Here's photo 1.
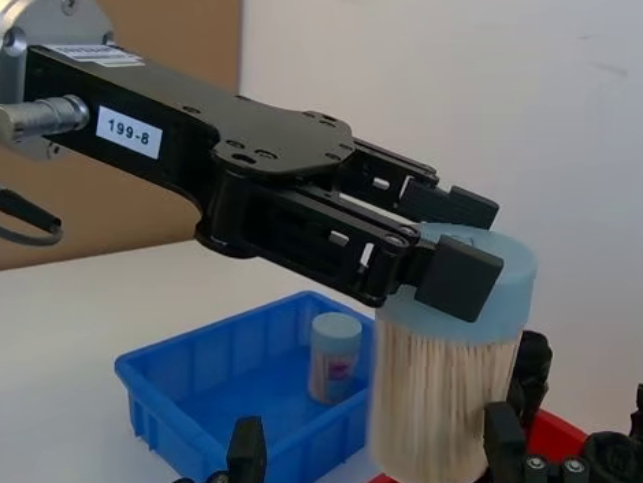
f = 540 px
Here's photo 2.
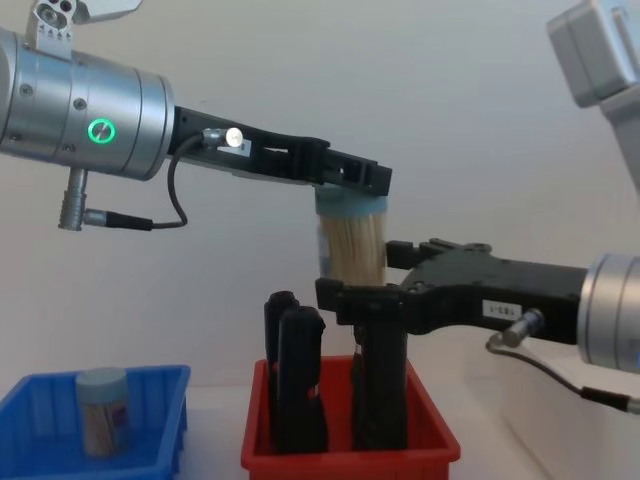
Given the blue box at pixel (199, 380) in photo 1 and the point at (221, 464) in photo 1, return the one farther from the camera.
The blue box at pixel (199, 380) in photo 1

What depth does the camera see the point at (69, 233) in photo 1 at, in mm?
796mm

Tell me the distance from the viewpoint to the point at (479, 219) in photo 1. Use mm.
193mm

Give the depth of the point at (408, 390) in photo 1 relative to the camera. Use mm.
167mm

